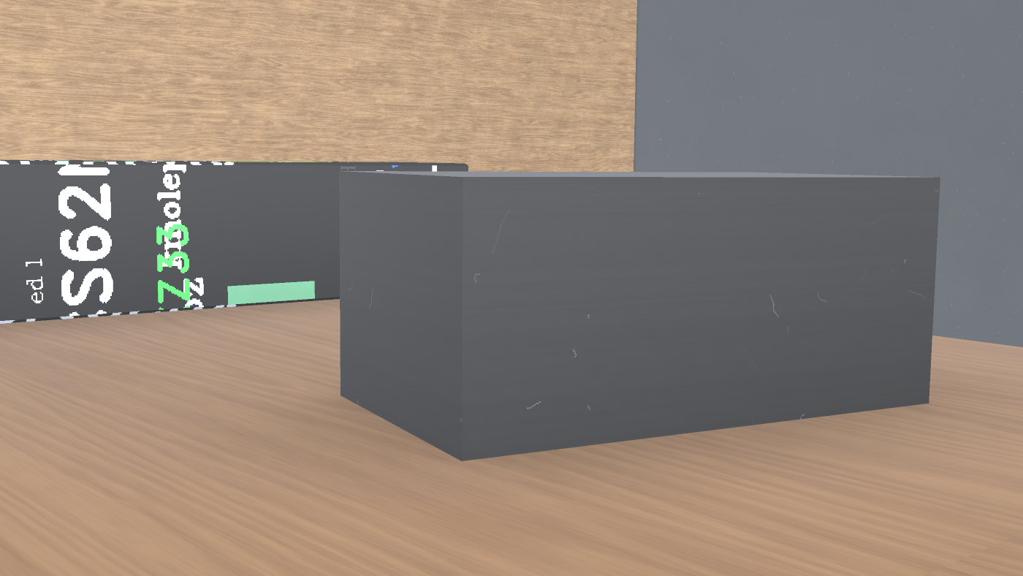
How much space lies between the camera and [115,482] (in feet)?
0.524

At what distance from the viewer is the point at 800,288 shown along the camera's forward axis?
199mm

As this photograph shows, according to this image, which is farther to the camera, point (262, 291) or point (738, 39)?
point (738, 39)

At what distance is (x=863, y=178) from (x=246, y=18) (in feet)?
10.640

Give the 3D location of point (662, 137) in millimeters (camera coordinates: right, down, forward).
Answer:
(76, -76, 594)

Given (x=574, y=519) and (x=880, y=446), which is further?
(x=880, y=446)

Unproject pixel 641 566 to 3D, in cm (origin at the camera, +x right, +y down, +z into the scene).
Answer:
(1.4, 3.1, 12.9)

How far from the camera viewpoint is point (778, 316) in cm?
19.8

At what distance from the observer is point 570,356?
179mm

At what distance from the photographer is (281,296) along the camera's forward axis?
0.351 meters

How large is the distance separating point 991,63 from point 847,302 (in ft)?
1.461

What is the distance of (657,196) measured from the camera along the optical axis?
0.184m

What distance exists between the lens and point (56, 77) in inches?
115.33

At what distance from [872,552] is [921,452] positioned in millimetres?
52

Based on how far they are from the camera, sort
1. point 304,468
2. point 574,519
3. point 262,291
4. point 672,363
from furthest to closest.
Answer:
1. point 262,291
2. point 672,363
3. point 304,468
4. point 574,519

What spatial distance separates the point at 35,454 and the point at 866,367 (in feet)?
0.454

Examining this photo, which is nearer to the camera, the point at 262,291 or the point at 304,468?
the point at 304,468

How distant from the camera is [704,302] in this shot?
0.190 metres

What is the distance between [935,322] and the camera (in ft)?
1.994

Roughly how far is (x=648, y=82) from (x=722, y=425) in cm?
41.7

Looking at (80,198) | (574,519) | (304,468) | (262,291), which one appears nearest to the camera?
(574,519)

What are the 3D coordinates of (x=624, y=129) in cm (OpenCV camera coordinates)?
(41.5, -58.4, 431.7)

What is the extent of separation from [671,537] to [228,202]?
23.0cm
